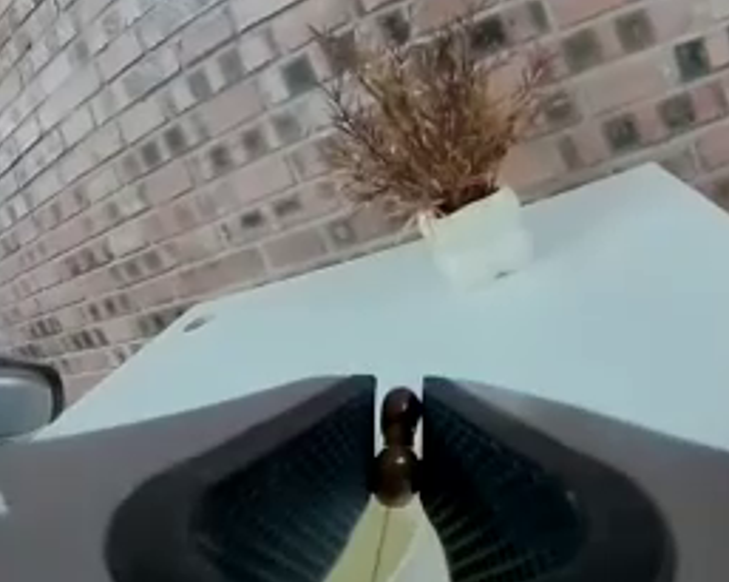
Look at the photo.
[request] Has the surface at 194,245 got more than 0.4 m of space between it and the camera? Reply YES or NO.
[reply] YES
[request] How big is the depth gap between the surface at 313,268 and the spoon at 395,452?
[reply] 0.585 m
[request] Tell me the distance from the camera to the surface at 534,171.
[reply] 0.520 m
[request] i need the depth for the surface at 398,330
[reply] 0.421 m
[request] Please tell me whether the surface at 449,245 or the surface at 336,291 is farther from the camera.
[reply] The surface at 336,291
